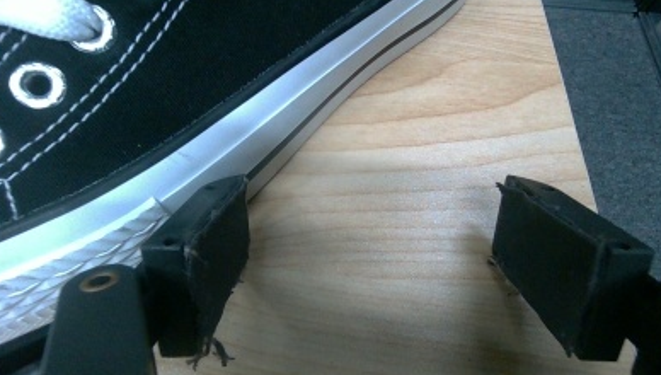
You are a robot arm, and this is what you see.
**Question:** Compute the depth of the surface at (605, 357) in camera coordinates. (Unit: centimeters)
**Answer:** 6.7 centimeters.

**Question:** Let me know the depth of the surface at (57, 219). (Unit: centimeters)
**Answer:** 7.9 centimeters.

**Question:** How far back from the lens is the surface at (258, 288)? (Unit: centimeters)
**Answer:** 10.5 centimeters.

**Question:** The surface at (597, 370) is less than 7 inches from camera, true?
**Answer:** Yes.

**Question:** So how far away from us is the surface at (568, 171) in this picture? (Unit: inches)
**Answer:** 4.7 inches.

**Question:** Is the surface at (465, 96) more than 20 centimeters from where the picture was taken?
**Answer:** No.

